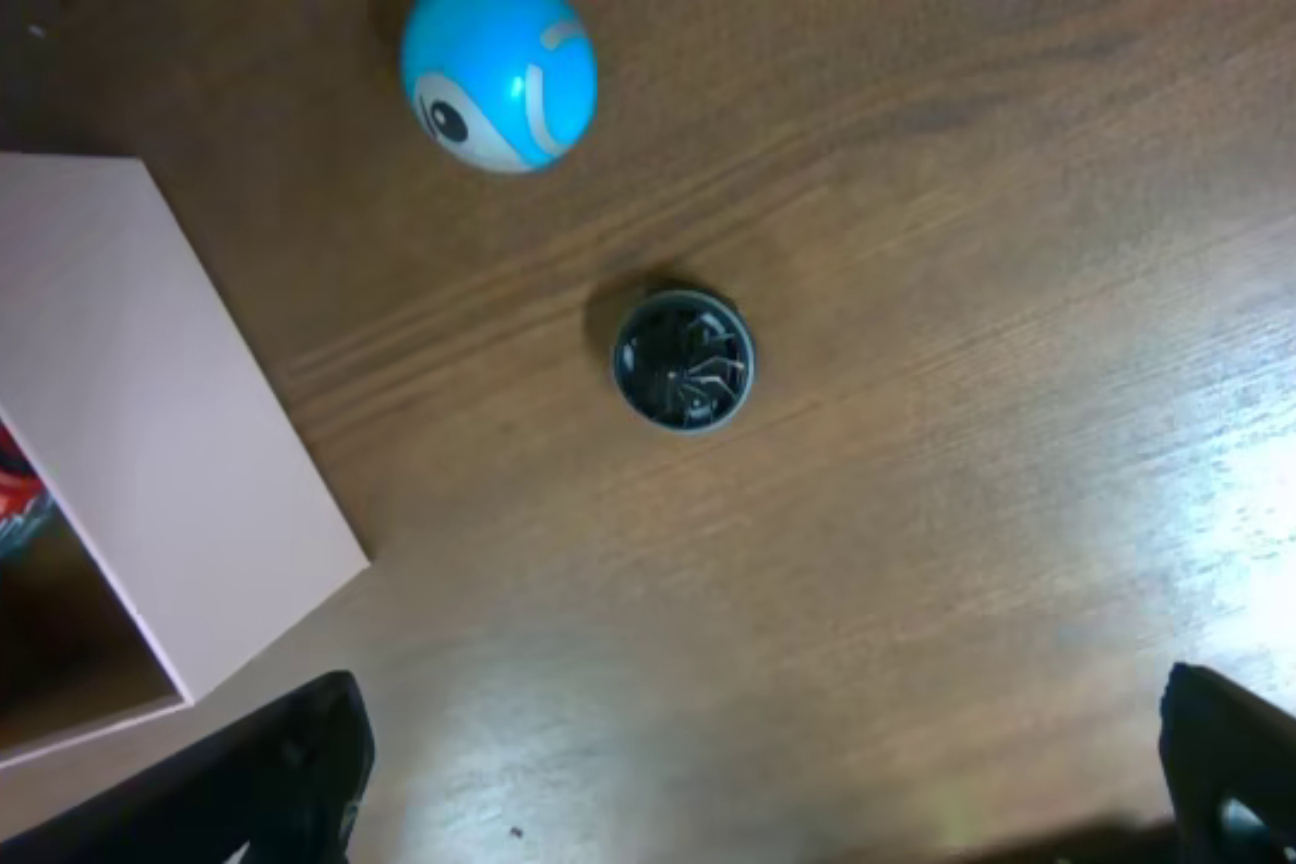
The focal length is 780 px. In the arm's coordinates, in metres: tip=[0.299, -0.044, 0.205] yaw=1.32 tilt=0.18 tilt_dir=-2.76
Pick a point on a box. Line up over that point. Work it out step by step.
Box: at (200, 550)
Where the gripper would land: (807, 363)
Offset right in the picture ≈ -0.203 m
Offset up in the picture ≈ -0.056 m
Picture right, in the arm's axes = (cos(yaw), sin(yaw)) = (cos(1.32), sin(1.32)) = (0.248, 0.969)
Picture up, in the arm's axes = (-sin(yaw), cos(yaw)) = (-0.969, 0.248)
Move = offset right × picture right + offset up × picture up = -0.203 × (0.248, 0.969) + (-0.056) × (-0.969, 0.248) = (0.004, -0.211) m
Goal = tip + move = (0.299, -0.044) + (0.004, -0.211) = (0.303, -0.255) m
Length of the move = √(0.004² + (-0.211)²) = 0.211 m
Already lined up (within 0.02 m)? 0.211 ≥ 0.02, so no
